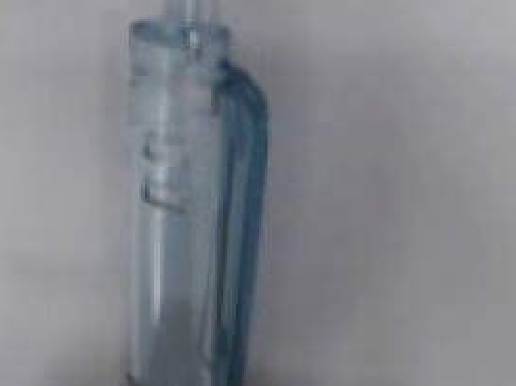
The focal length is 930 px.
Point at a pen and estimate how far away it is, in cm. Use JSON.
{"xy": [198, 115], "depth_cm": 10.0}
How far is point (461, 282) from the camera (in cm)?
11.7
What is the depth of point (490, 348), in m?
0.120
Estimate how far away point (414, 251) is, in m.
0.115
